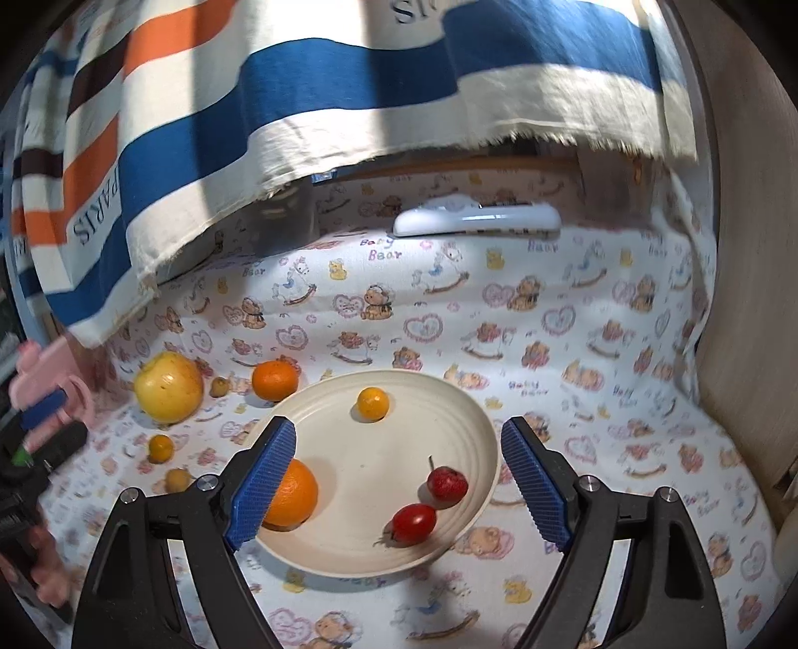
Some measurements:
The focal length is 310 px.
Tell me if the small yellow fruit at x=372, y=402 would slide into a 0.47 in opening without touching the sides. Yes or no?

no

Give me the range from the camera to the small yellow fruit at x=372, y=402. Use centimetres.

25

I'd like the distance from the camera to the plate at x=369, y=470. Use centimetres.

21

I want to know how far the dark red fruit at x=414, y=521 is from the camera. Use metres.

0.15

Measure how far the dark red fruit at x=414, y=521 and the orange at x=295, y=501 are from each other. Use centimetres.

7

